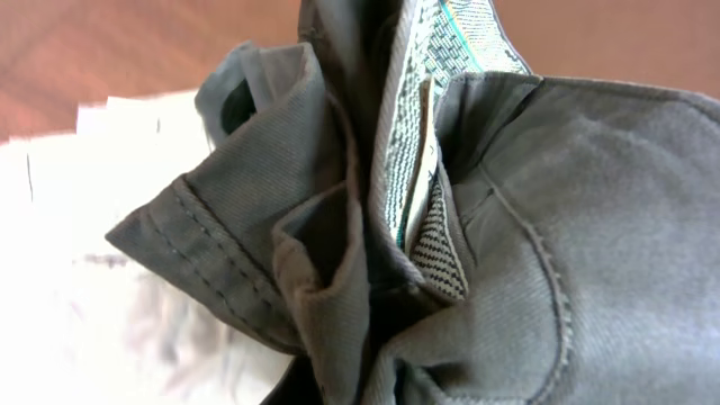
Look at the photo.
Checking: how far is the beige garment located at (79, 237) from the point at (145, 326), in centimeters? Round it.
9 cm

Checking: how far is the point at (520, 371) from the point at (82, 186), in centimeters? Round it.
36 cm

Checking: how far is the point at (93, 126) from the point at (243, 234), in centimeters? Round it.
33 cm

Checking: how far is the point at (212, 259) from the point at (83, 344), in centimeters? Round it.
28 cm

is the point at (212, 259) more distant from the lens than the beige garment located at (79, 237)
no

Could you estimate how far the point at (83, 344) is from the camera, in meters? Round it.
0.28 m

